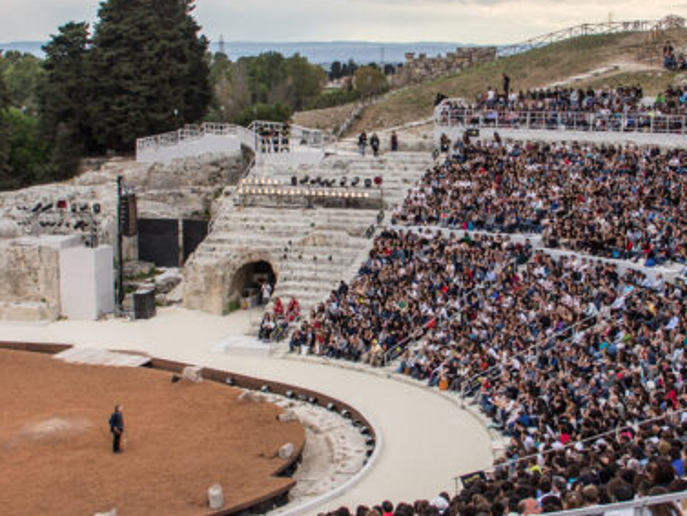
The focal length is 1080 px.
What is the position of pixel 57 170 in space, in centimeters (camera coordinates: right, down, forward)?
(-1562, -482, 6063)

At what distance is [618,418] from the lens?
19.9 metres

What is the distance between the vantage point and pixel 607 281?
2871cm

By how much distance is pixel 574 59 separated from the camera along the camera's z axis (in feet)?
218

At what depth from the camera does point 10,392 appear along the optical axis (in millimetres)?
30930

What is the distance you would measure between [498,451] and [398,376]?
7.65m

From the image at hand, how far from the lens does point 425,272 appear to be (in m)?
33.8

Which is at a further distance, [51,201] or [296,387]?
[51,201]

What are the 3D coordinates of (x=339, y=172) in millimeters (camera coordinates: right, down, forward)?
(-127, -3506, 44345)

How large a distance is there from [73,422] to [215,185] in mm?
24452

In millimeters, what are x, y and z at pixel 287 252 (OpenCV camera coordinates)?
(-2030, -206, 39689)

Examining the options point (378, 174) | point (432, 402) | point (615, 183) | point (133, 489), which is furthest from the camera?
point (378, 174)

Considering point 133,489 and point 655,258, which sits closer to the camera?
point 133,489

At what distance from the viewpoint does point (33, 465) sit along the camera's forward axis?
2482 centimetres

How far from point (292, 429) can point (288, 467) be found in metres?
2.18

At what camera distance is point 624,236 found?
31418mm

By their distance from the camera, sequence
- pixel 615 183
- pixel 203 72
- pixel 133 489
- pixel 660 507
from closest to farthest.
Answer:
pixel 660 507 < pixel 133 489 < pixel 615 183 < pixel 203 72

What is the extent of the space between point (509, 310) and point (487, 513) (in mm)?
18452

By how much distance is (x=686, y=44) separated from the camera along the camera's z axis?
2561 inches

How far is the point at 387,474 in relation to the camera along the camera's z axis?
2309cm

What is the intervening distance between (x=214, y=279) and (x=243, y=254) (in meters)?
1.42

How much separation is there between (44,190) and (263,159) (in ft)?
30.3

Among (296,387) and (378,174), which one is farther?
(378,174)
